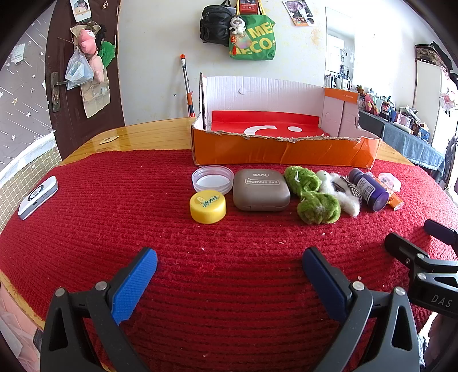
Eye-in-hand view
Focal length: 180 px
Between the green fuzzy toy at (317, 208) and the orange cardboard box at (352, 146), what's the distance (cm)?
=> 13.1 centimeters
The yellow lid at (207, 204) width (cm)?
=> 2.8 centimeters
Tell me the distance from the camera to the yellow lid at (207, 204). Answer in cm.
=> 13.6 centimeters
How far off is the green fuzzy toy at (317, 208) from whoever took this picture (cm)?
=> 12.1 centimeters
Please tell me the depth of the orange cardboard box at (352, 146) as seen from the camera. Answer in cm.
=> 17.8 centimeters
